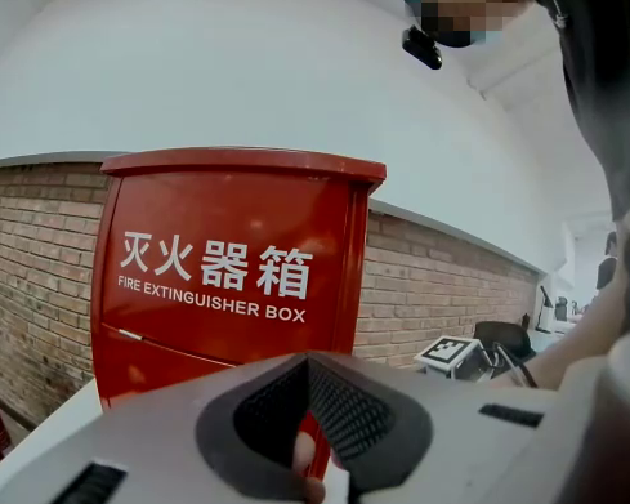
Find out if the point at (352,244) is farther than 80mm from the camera Yes.
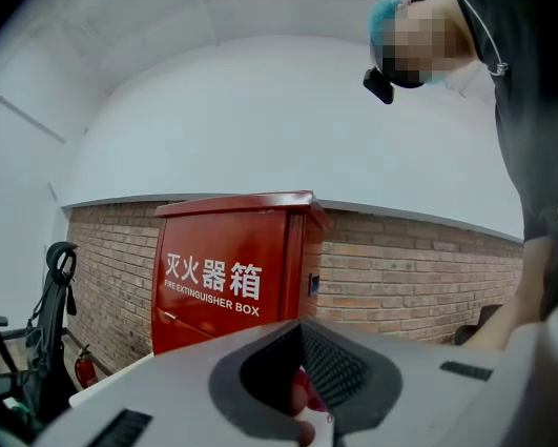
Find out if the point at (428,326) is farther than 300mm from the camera Yes.
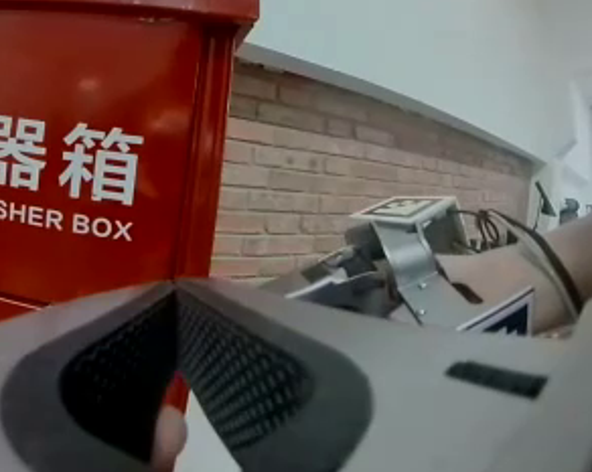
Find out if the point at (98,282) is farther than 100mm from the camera Yes.
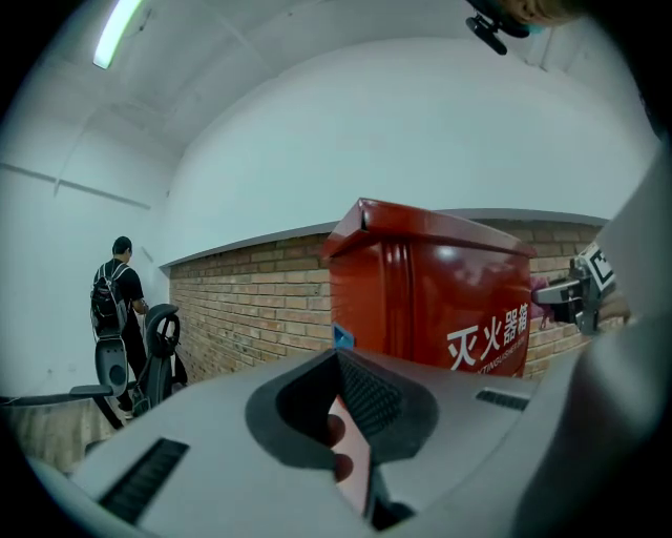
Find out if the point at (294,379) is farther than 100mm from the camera No.
